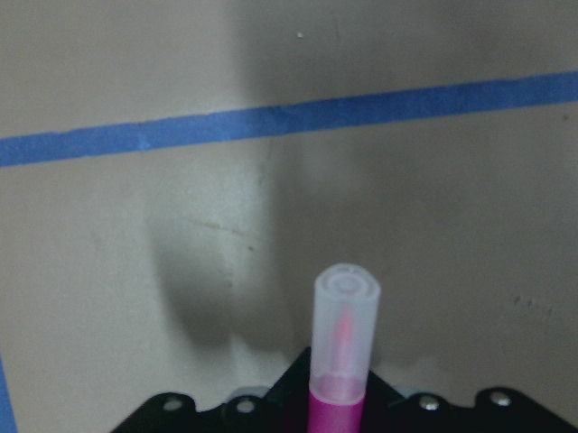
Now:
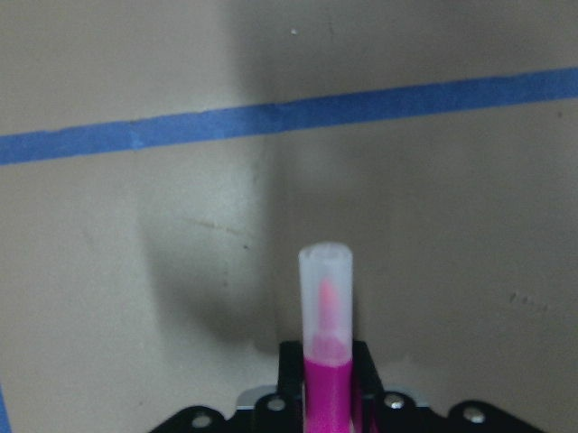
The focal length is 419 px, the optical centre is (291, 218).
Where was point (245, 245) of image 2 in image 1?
[250, 246]
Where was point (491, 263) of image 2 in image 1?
[496, 266]
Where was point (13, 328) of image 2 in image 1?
[21, 327]
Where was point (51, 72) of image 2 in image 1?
[60, 74]
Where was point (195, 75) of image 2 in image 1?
[202, 77]
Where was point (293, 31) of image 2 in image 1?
[300, 34]
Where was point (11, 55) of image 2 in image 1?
[20, 57]
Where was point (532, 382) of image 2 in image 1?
[536, 385]
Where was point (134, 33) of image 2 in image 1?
[141, 36]
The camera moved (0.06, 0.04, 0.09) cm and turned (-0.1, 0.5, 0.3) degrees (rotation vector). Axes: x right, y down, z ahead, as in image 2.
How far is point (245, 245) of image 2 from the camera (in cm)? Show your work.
Match in image 1: (250, 246)
Lens distortion: small
With the camera's turn undone = (250, 246) rotated by (0.1, -0.5, -0.3) degrees = (246, 246)
Shift in x = 246 - 245 = 1 px, too small to triangulate
Estimated depth ≈ 15.2 cm
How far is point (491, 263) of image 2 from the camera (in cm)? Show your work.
Match in image 1: (496, 266)
Lens distortion: small
With the camera's turn undone = (496, 266) rotated by (0.1, -0.5, -0.3) degrees = (492, 264)
Shift in x = 492 - 491 = 1 px, too small to triangulate
Estimated depth ≈ 15.2 cm
